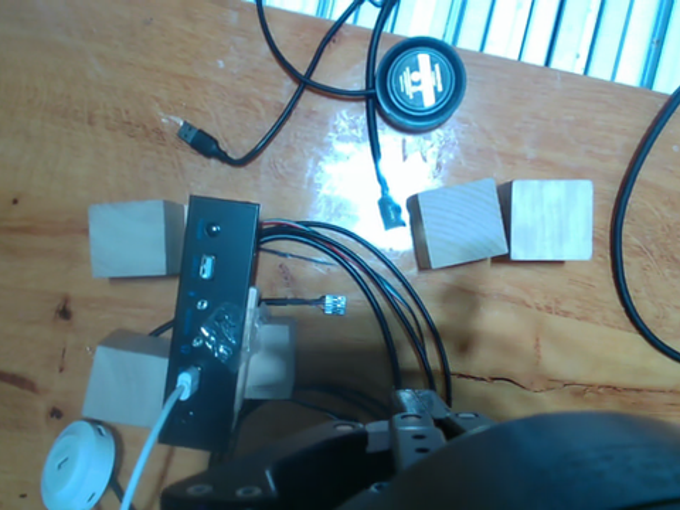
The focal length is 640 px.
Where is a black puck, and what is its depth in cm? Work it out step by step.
Pixel: (421, 78)
Edges: (420, 37), (420, 131)
Span in the image = 131 - 37 = 94 px
Actual span ~ 6.1 cm
Depth = focal length * actual span / span in the image = 640 * 6.1 / 94 = 41.5 cm
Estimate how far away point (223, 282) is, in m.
0.37
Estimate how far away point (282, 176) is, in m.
0.45
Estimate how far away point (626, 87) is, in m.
0.44
